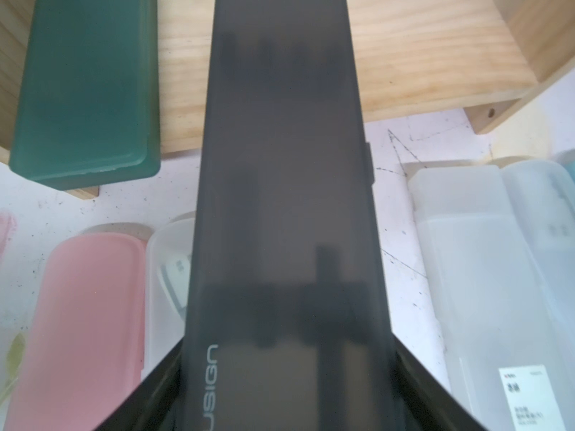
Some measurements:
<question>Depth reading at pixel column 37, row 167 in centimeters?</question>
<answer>around 13.0 cm</answer>
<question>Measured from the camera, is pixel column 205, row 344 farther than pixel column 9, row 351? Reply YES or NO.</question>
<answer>NO</answer>
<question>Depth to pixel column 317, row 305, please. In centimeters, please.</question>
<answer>around 8.1 cm</answer>
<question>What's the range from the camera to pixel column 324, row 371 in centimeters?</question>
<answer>around 7.4 cm</answer>
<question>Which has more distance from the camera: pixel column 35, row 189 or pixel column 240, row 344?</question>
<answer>pixel column 35, row 189</answer>
